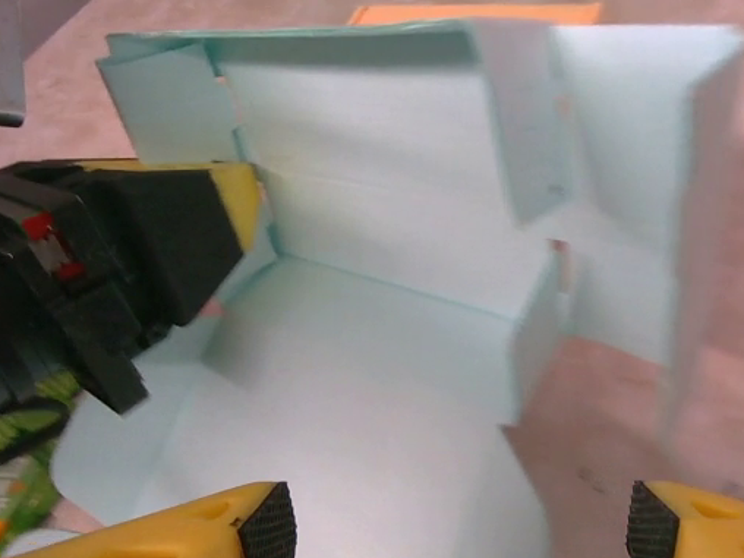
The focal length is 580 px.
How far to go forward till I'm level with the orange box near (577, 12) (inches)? ~10.5 inches.
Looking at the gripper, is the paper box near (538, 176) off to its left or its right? Right.
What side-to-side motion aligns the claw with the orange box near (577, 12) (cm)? 6.3 centimetres right.
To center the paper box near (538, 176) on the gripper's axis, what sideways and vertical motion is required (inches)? 0.8 inches right; 1.4 inches up.
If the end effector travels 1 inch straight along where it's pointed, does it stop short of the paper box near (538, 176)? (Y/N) Y.
